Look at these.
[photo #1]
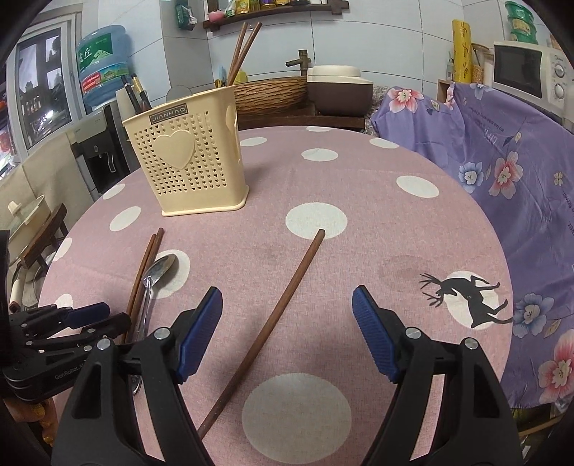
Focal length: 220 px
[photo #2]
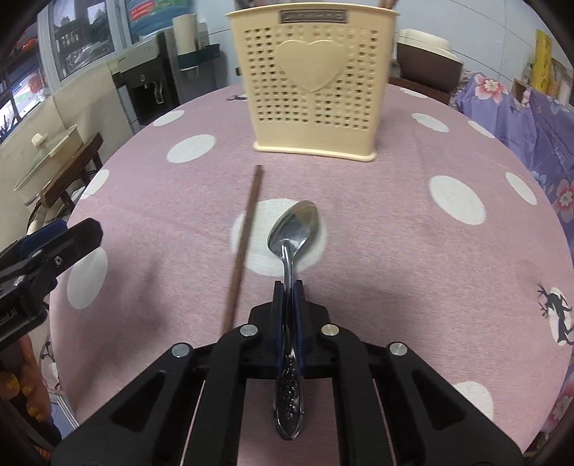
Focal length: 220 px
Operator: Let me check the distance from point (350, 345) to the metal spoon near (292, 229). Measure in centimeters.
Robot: About 8.8 centimetres
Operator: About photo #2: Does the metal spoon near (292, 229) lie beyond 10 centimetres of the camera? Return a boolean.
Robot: True
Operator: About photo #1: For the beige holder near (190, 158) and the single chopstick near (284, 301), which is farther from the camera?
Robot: The beige holder
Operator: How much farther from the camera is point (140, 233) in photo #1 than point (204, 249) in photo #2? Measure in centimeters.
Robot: 11.4 centimetres
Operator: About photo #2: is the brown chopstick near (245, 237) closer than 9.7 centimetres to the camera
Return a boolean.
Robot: False
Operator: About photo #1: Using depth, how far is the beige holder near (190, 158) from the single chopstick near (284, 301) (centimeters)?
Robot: About 19.1 centimetres
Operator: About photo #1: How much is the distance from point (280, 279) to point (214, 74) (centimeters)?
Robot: About 131.3 centimetres
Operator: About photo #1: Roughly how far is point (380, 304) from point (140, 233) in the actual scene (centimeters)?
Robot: About 31.2 centimetres
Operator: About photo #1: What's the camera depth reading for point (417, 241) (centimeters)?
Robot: About 21.1 centimetres
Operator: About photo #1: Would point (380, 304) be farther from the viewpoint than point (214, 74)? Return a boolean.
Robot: False
